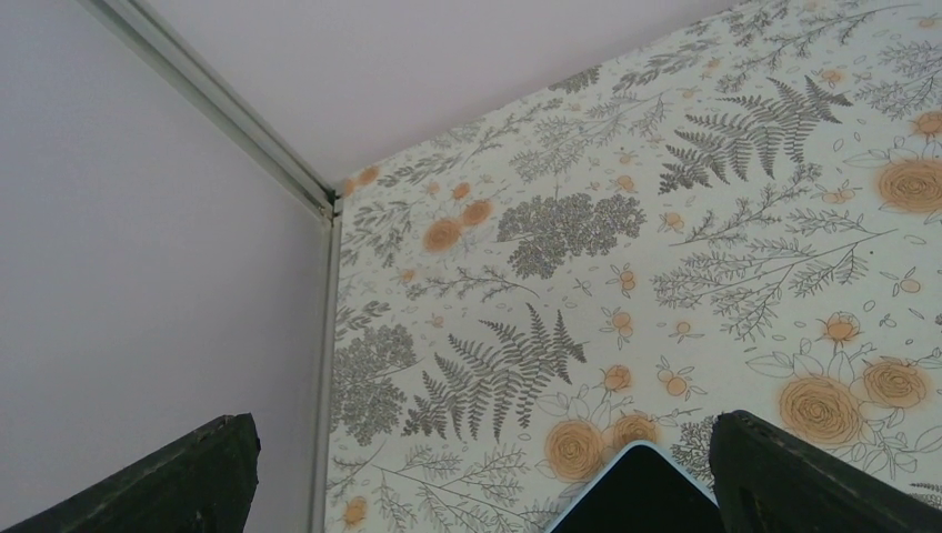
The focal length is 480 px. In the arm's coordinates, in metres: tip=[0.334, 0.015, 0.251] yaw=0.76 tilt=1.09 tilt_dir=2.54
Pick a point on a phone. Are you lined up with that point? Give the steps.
Phone: pixel (642, 496)
Going straight down, the gripper lands: below the picture
Offset right in the picture ~ 0.004 m
Offset up in the picture ~ 0.024 m
Picture right, in the arm's axes = (cos(yaw), sin(yaw)) = (cos(0.76), sin(0.76)) = (0.725, 0.689)
Picture up, in the arm's axes = (-sin(yaw), cos(yaw)) = (-0.689, 0.725)
Move = offset right * picture right + offset up * picture up = 0.004 * (0.725, 0.689) + 0.024 * (-0.689, 0.725) = (-0.014, 0.020) m
New position = tip + move = (0.334, 0.015) + (-0.014, 0.020) = (0.320, 0.035) m
Length of the move = sqrt((-0.014)**2 + 0.020**2) = 0.024 m
Lined up (within 0.02 m)? 0.024 >= 0.02, so no
